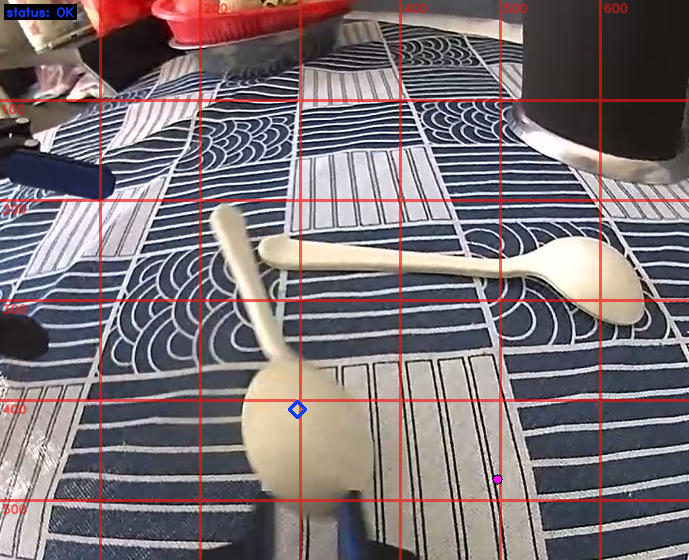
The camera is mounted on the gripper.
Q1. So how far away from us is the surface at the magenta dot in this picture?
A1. 12.9 cm

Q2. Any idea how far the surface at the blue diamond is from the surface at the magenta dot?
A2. 5.8 cm

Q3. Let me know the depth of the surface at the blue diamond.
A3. 12.4 cm

